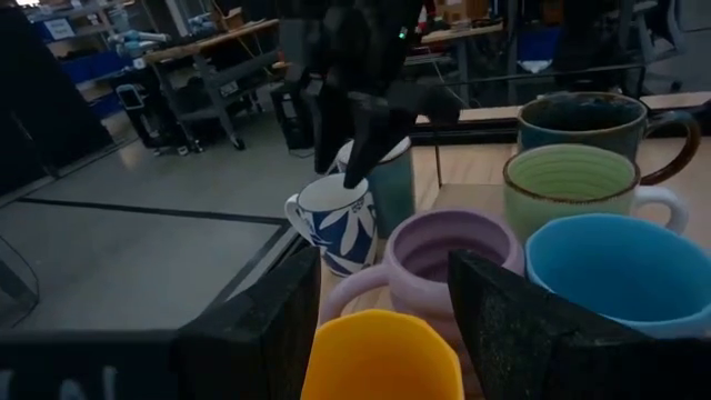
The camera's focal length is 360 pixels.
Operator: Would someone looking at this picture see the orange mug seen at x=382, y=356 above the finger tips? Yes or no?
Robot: no
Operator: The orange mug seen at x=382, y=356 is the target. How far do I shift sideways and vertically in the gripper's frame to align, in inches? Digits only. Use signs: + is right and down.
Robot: [0.2, 3.8]
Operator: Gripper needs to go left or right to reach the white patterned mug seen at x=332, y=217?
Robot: left
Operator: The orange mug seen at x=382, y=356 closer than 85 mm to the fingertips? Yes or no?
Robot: no
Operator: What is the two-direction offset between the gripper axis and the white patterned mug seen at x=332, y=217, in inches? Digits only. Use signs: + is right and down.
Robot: [-1.5, 3.4]
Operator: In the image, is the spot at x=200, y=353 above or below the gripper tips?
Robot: below
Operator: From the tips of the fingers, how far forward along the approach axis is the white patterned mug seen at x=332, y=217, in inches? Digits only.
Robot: 9.8
